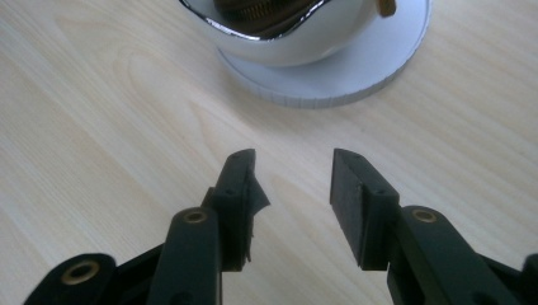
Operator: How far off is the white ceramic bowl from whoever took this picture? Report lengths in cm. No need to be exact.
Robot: 13 cm
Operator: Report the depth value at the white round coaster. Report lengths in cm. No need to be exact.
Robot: 19 cm
